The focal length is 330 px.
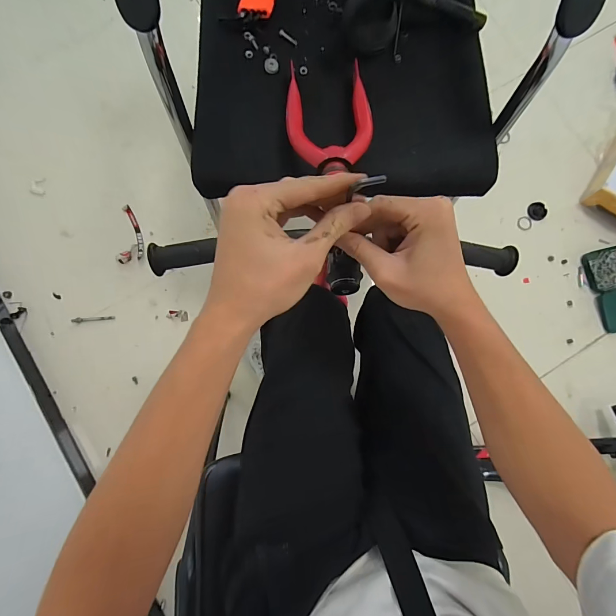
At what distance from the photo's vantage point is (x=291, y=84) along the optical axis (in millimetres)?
485

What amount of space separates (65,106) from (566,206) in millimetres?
1423

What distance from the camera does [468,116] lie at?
51.9 cm

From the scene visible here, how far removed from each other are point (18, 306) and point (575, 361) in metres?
1.563

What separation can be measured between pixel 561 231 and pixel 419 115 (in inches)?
28.78

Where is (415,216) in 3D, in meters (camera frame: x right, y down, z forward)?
(0.078, -0.066, 0.239)

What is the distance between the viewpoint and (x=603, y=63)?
1055mm

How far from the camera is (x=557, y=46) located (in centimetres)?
40.4

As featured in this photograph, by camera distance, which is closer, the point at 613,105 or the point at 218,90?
the point at 218,90

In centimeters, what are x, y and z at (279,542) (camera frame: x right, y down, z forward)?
(-3.1, 25.1, 35.4)

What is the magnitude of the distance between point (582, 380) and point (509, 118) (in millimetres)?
824

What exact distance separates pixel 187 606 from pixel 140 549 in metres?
0.367

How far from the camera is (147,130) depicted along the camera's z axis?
3.258ft

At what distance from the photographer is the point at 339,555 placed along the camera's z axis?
35.0cm

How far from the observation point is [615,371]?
947mm

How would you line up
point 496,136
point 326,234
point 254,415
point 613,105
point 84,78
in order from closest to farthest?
point 326,234 → point 254,415 → point 496,136 → point 84,78 → point 613,105

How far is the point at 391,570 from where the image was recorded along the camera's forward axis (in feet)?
1.078

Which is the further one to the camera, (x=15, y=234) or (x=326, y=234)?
(x=15, y=234)

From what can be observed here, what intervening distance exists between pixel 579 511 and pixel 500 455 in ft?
0.192

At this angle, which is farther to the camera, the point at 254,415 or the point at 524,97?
the point at 524,97

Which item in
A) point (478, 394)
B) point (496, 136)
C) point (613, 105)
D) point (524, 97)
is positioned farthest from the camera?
point (613, 105)

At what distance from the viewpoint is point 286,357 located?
433 millimetres

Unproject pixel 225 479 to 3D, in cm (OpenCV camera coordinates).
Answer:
(-12.0, 25.1, 48.2)
